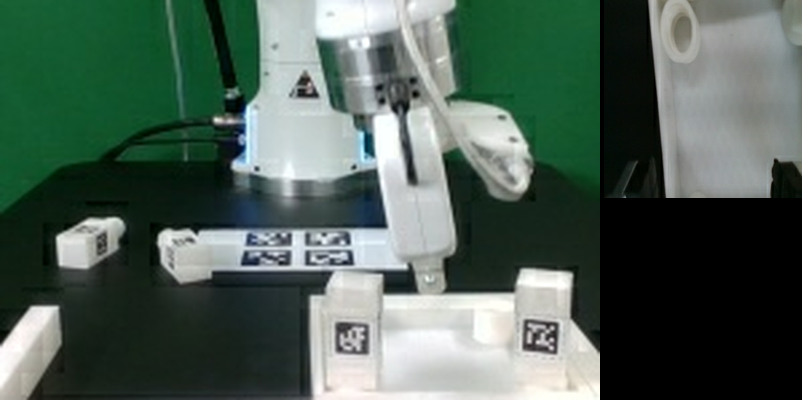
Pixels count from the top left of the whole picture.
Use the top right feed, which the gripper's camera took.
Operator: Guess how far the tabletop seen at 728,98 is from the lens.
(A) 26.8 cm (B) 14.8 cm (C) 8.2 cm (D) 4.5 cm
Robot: B
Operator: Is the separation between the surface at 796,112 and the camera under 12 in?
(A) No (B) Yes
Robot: B
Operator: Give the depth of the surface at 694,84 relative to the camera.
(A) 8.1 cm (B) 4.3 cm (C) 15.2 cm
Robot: C
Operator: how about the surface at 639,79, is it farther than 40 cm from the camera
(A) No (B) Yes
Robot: A
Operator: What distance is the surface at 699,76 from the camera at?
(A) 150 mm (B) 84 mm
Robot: A
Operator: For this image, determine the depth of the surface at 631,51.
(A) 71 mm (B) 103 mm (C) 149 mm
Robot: C
